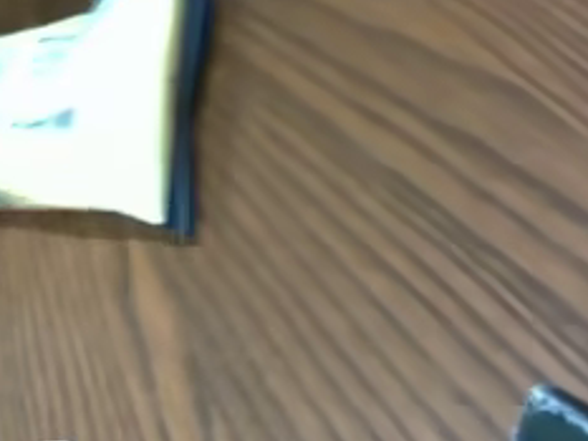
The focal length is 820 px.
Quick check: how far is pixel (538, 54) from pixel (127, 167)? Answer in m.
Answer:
0.125
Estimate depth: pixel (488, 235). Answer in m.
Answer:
0.226
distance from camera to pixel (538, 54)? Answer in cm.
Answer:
24.8
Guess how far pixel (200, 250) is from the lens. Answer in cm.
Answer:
26.2
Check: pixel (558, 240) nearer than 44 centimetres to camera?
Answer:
yes
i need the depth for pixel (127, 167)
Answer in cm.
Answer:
25.4
